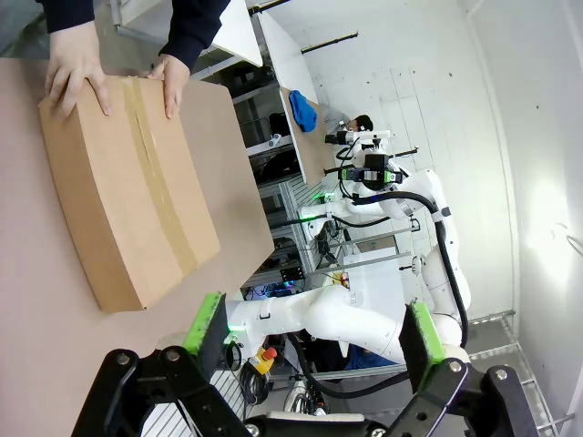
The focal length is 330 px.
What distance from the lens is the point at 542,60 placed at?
2.448 meters

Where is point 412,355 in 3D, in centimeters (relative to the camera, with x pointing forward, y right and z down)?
(11.9, 4.5, 4.7)

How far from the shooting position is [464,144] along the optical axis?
4325mm

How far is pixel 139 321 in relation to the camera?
1.695 ft

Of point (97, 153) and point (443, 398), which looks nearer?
point (443, 398)

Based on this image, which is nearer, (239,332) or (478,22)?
(239,332)

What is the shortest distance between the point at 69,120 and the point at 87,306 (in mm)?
281

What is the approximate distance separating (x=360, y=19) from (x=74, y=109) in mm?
4772

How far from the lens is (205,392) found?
7.8 centimetres

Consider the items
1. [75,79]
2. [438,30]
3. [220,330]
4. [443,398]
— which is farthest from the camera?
[438,30]

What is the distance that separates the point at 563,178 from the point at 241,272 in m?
3.697

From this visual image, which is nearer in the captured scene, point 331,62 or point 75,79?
point 75,79

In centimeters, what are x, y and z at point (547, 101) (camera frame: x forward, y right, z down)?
(265.2, 274.2, -147.3)

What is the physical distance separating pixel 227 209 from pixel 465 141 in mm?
4502

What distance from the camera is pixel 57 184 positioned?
414 mm

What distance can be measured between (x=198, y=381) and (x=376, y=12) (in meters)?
5.107

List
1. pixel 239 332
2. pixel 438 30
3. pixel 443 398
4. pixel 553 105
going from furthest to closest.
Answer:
pixel 438 30, pixel 553 105, pixel 239 332, pixel 443 398

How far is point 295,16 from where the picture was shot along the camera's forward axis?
3998mm

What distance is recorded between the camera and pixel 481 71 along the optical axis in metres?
3.894

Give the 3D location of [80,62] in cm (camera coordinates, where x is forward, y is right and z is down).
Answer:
(33.9, -30.1, -24.0)

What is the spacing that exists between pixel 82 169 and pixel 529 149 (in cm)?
455.0

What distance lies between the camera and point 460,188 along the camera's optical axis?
14.904ft

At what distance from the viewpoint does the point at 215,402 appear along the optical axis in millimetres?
75
